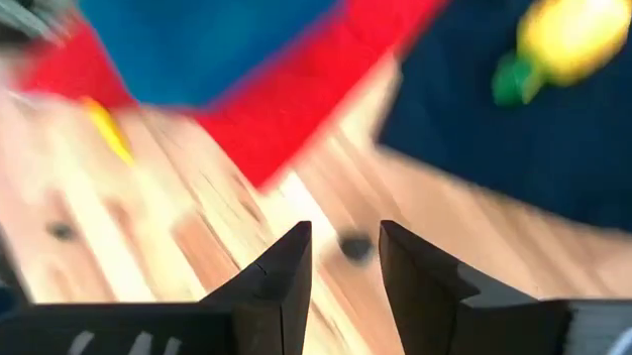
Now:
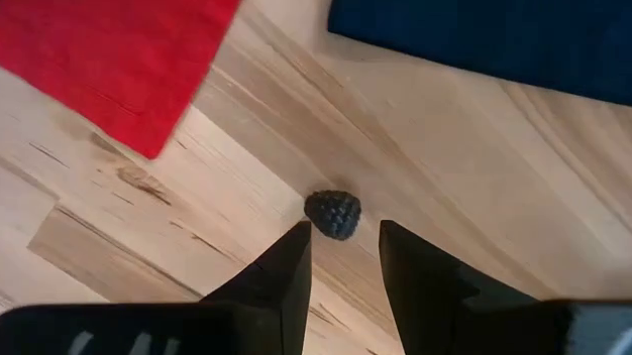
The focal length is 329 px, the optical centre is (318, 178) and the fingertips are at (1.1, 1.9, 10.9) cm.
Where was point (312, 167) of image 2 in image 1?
[350, 219]
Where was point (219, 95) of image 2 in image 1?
[312, 170]
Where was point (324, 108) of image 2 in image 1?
[365, 187]
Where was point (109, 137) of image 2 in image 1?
[243, 178]
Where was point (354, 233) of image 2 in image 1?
[367, 269]
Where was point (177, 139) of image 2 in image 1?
[280, 190]
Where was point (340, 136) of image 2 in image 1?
[371, 204]
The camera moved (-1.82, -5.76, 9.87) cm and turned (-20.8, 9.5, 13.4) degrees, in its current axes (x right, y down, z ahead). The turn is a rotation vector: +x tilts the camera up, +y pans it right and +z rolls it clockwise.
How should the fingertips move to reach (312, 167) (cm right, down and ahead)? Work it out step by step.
In image 1: (350, 219)
Lens distortion: small
Without the rotation = (350, 219) rotated by (20.8, -9.5, -13.4) degrees = (290, 96)
Shift in y = 96 - 167 = -71 px
Pixels from centre = 96 - 178 = -82 px
Depth = (focal length * move down - pixels from centre * move ahead) / shift = (329 * (-5.76) - (-82) * 9.87) / (-71) = (-1895.04 - (-809.34)) / (-71) = -1085.7 / (-71) = 15.3 cm
Right of the camera = (x - centre x) * depth / focal length = (312 - 318) * 15.3 / 329 = -0.3 cm
Down from the camera = (y - centre y) * depth / focal length = (167 - 178) * 15.3 / 329 = -0.5 cm
From the fingertips = (right, down, depth) - fingertips = (-0.3, -0.5, 15.3) - (1.1, 1.9, 10.9) = (-1.4, -2.4, 4.4) cm
Between the fingers? no
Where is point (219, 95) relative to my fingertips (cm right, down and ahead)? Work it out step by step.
In image 1: (312, 170)
Lens distortion: small
Without the rotation = (312, 170) rotated by (20.8, -9.5, -13.4) degrees = (237, 52)
Shift in y = 52 - 95 = -43 px
Pixels from centre = 52 - 178 = -126 px
Depth = (focal length * move down - pixels from centre * move ahead) / shift = (329 * (-5.76) - (-126) * 9.87) / (-43) = (-1895.04 - (-1243.62)) / (-43) = -651.42 / (-43) = 15.1 cm
Right of the camera = (x - centre x) * depth / focal length = (219 - 318) * 15.1 / 329 = -4.5 cm
Down from the camera = (y - centre y) * depth / focal length = (95 - 178) * 15.1 / 329 = -3.8 cm
From the fingertips = (right, down, depth) - fingertips = (-4.5, -3.8, 15.1) - (1.1, 1.9, 10.9) = (-5.6, -5.7, 4.2) cm
Between the fingers? no
